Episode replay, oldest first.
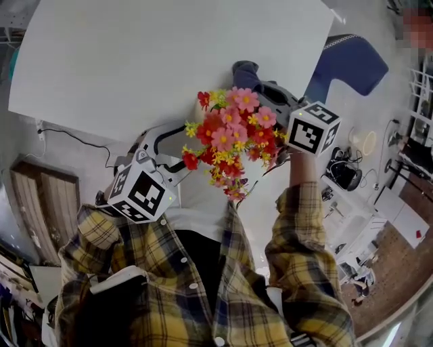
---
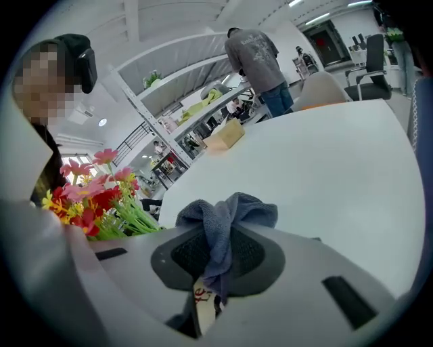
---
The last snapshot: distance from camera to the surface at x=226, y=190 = 232 mm.
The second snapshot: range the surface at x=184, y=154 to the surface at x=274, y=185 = 758 mm.
